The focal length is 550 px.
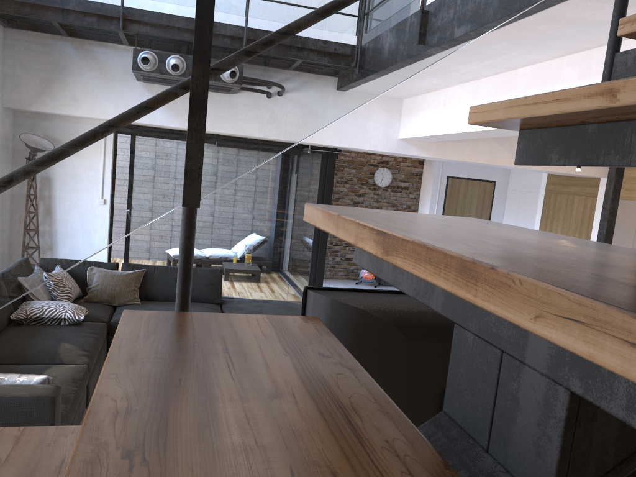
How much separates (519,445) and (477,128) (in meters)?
4.62

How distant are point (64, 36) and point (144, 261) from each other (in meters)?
6.58

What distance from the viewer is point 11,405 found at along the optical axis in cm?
249

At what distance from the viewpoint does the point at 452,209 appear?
10.2 m

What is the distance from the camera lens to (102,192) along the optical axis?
856mm

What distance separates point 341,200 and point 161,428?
971cm

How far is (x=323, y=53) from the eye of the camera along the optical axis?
0.91 meters

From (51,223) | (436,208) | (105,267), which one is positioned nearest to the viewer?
(51,223)

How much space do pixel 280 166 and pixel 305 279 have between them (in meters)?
1.46

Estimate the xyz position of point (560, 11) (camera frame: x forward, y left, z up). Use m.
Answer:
(2.83, -1.25, 1.21)

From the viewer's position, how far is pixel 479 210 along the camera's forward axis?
10.3 m

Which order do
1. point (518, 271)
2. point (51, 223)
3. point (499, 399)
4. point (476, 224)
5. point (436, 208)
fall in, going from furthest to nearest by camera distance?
1. point (436, 208)
2. point (51, 223)
3. point (476, 224)
4. point (499, 399)
5. point (518, 271)

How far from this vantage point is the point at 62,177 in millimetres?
839

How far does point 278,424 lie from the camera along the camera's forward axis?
0.51 m

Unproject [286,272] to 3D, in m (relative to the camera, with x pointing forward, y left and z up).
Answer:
(7.04, 0.41, -0.33)

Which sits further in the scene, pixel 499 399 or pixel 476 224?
pixel 476 224

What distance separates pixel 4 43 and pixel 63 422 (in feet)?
8.11

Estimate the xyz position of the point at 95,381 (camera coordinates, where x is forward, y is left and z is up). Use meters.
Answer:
(3.89, 1.57, -0.95)

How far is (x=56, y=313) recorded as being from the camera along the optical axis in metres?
4.18

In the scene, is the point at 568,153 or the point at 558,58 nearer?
the point at 568,153

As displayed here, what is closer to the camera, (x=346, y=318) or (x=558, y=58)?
(x=346, y=318)

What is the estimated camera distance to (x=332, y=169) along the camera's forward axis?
681cm

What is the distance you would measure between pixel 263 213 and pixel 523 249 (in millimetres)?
6539
